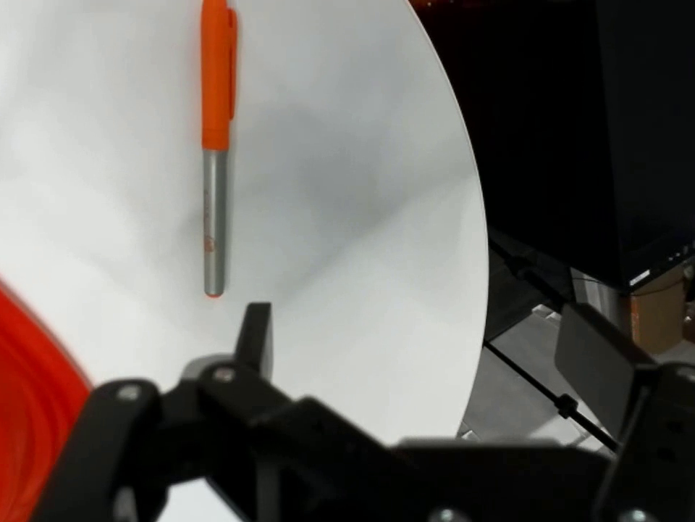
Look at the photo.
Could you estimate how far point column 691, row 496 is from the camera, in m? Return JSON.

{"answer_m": 0.077}

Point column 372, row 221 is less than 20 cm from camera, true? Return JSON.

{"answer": false}

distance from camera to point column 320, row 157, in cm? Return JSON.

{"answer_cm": 26.7}

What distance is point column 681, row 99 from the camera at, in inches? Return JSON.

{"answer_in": 31.4}

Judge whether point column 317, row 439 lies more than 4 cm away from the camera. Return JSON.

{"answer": true}

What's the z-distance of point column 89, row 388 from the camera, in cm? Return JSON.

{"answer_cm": 25.0}

